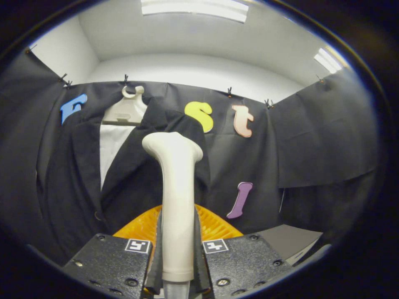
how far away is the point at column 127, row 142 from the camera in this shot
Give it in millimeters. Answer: Its depth is about 228 mm.
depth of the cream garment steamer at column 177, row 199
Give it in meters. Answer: Somewhere near 0.106 m.
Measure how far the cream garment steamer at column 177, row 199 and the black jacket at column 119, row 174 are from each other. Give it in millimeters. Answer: Approximately 155 mm.
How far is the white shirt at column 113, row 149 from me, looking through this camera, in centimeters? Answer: Around 22.8 cm.
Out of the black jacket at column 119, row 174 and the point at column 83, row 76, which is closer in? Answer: The black jacket at column 119, row 174 is in front.
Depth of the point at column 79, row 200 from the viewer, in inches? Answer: Depth: 6.4 in.
